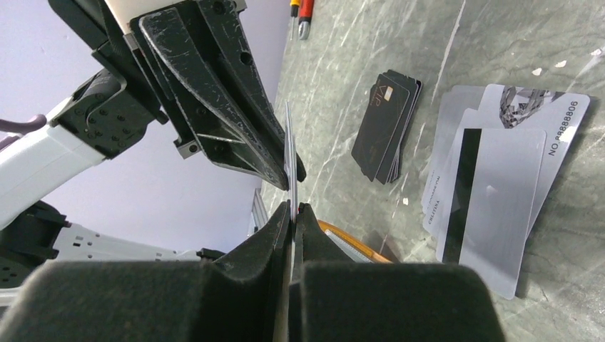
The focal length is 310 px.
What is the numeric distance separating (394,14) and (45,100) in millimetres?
669

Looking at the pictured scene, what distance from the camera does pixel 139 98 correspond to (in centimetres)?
26.5

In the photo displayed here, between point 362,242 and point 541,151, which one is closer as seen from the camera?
point 541,151

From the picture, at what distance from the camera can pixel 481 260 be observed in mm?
174

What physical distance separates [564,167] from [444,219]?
75 mm

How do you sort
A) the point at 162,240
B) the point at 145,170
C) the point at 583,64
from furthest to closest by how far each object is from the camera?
the point at 162,240, the point at 145,170, the point at 583,64

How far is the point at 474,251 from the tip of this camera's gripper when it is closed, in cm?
11.0

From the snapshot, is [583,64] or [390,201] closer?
[583,64]

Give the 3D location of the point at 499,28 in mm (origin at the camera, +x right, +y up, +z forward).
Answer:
(110, 81, 177)

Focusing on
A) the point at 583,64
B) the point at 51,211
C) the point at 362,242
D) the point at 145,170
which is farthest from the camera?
the point at 145,170

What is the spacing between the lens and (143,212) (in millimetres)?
750

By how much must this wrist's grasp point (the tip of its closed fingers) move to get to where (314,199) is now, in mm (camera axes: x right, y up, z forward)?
(14, -23, 278)

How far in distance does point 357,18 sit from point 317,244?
0.33 m

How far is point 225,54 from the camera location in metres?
0.18

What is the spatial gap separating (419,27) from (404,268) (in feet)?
0.84

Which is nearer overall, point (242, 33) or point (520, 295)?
point (520, 295)

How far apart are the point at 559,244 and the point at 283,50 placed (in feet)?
2.13

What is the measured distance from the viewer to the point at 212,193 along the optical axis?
2.574 ft

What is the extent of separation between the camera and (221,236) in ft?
2.76

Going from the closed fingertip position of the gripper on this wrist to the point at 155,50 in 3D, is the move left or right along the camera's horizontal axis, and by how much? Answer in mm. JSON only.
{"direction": "left", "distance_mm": 81}

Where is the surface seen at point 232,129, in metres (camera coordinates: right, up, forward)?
(-0.044, 0.023, 0.180)

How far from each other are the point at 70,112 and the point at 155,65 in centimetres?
14.1

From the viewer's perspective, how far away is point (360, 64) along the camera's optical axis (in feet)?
1.09

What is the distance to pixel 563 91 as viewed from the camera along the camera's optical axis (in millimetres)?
142

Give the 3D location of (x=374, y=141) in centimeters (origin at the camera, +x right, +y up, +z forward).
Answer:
(6.0, 2.6, 28.1)

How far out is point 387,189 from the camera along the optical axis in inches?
10.53

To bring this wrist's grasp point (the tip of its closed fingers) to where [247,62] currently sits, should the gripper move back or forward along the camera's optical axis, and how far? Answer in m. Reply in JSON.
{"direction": "forward", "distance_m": 0.042}
